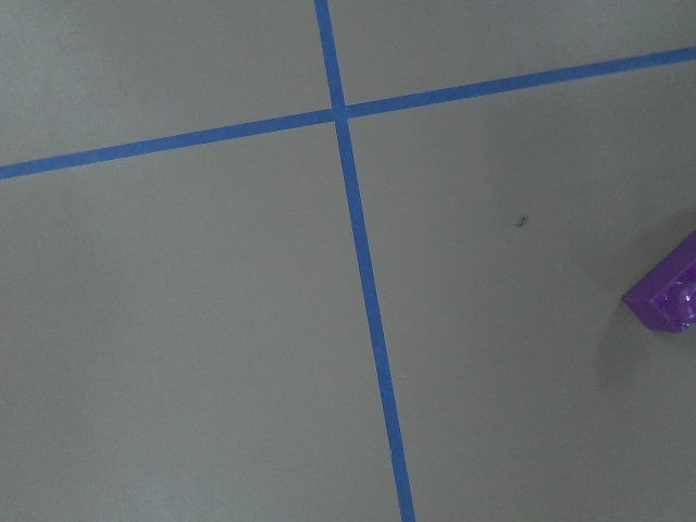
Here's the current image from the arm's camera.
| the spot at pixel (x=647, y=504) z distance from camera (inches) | 14.7 |
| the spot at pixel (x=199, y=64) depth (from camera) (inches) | 15.2 |
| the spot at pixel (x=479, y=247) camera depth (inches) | 14.9 |
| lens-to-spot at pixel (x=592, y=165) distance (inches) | 15.0 |
